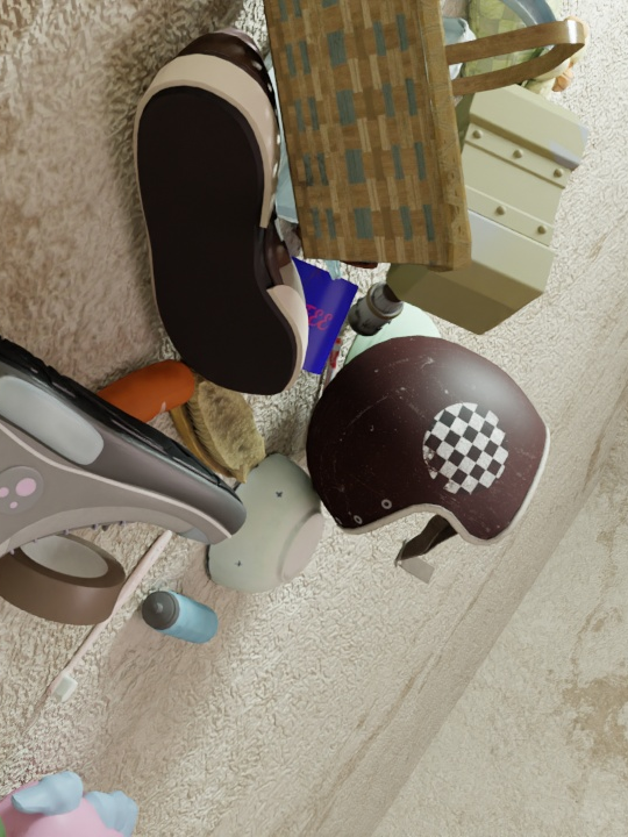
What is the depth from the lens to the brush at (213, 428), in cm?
93.3
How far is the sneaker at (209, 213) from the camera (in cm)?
76.6
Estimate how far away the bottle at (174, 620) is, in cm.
104.4
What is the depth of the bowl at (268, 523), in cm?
112.0
